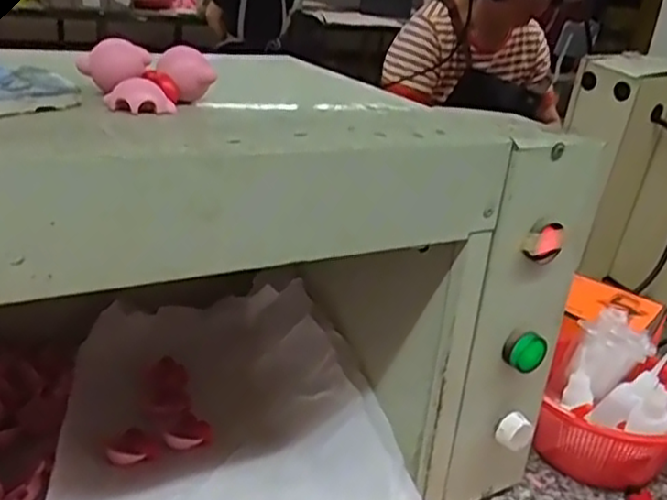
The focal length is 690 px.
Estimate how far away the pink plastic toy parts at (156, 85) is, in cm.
36.9
